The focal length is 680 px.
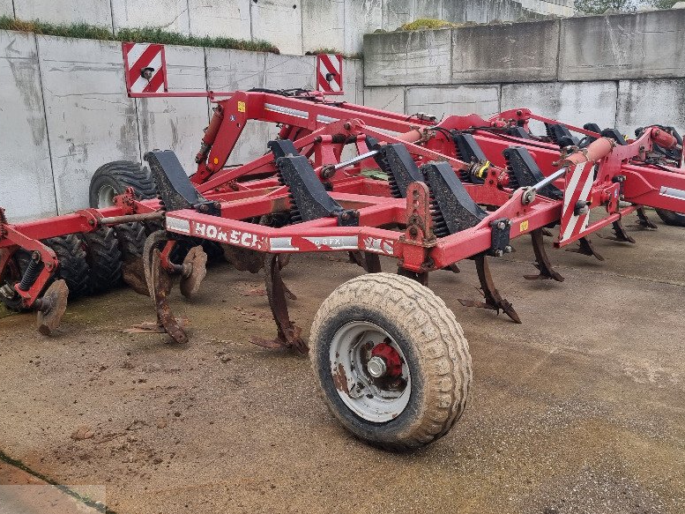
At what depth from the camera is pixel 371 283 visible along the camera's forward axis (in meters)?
2.91

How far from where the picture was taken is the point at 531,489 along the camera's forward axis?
107 inches

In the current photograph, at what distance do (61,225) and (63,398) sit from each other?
5.27 ft

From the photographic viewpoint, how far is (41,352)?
434 cm

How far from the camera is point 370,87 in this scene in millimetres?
11937

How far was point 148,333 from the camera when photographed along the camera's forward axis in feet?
15.1

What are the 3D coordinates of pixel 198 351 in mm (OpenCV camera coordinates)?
(-901, 593, 4311)

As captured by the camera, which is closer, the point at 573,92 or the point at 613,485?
the point at 613,485

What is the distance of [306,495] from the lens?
8.92ft

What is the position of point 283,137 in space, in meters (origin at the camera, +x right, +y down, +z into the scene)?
(-0.59, -1.20, 6.83)

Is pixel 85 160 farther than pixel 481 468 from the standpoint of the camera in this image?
Yes

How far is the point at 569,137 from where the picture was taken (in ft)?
23.4

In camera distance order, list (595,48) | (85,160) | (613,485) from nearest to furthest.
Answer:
(613,485), (85,160), (595,48)

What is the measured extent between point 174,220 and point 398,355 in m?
1.74

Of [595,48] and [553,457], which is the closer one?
[553,457]

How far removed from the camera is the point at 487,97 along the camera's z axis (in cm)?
1049

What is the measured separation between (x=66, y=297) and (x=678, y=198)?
4.19 m

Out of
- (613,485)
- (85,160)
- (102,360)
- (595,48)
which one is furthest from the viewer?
(595,48)

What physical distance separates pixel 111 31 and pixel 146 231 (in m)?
3.53

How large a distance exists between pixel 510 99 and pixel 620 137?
3.52 metres

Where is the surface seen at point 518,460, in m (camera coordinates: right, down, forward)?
(0.77, 0.89, 2.93)

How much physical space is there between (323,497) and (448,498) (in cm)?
50

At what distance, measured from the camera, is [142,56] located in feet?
23.0
